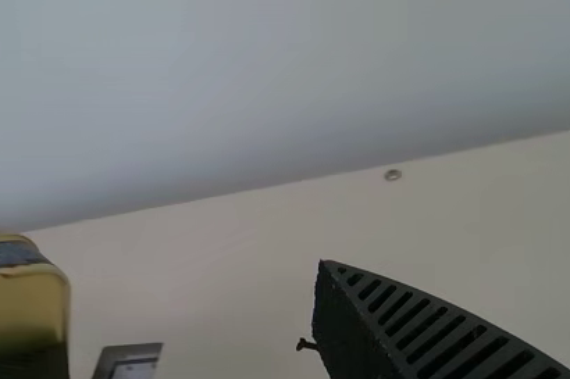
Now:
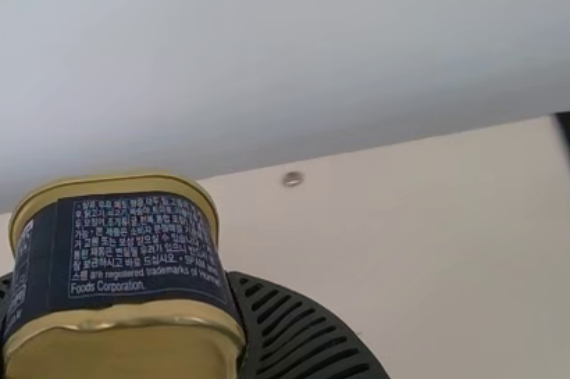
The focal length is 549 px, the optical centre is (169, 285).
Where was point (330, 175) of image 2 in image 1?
[424, 172]
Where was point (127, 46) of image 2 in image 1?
[259, 75]
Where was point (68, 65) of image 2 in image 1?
[210, 90]
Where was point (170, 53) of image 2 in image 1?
[293, 81]
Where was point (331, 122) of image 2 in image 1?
[420, 138]
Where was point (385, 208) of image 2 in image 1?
[473, 192]
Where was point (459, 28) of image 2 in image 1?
[528, 62]
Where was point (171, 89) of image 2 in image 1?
[290, 110]
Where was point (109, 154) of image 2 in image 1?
[230, 165]
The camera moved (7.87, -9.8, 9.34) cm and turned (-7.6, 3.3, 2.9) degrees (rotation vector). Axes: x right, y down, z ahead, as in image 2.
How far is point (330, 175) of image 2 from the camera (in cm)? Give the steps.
Same point in image 1: (424, 172)
Lens distortion: small
With the camera's turn undone = (424, 172) rotated by (7.6, -3.3, -2.9) degrees = (387, 85)
Parallax in y = 85 − 175 = -90 px
Pixels from centre = 85 − 285 = -200 px
Depth = (focal length × move down − pixels from centre × move ahead) / parallax = (549 × (-9.8) − (-200) × 9.34) / (-90) = (-5380.2 − (-1868)) / (-90) = -3512.2 / (-90) = 39.0 cm
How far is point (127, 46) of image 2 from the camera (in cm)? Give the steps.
Same point in image 1: (259, 75)
Lens distortion: small
With the camera's turn undone = (259, 75) rotated by (7.6, -3.3, -2.9) degrees = (218, -15)
Parallax in x = 218 − 127 = 91 px
Pixels from centre = 218 − 169 = 49 px
Depth = (focal length × move right − pixels from centre × move ahead) / parallax = (549 × 7.87 − 49 × 9.34) / 91 = (4320.63 − 457.66) / 91 = 3862.97 / 91 = 42.5 cm
